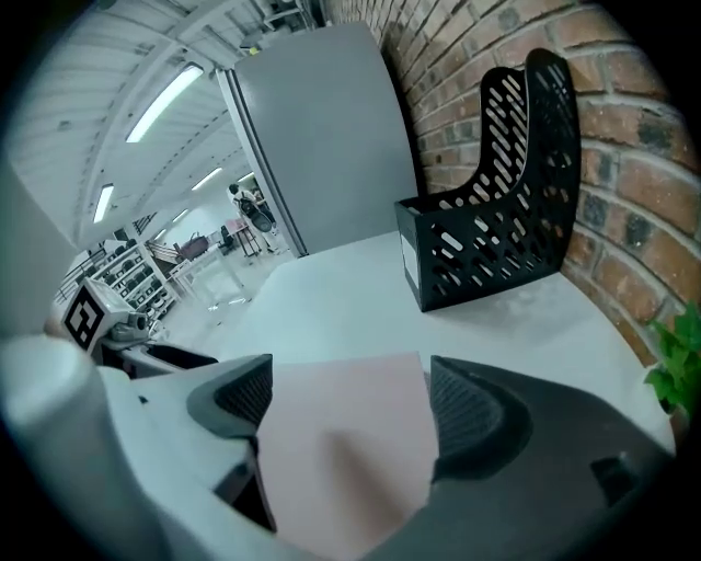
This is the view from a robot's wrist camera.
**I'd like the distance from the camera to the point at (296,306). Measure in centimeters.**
30.0cm.

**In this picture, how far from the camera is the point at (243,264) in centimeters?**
338.9cm.

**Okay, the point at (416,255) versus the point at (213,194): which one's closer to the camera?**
The point at (416,255).

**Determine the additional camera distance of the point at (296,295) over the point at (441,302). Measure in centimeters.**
13.6cm.

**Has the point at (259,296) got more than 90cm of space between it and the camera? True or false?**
False.

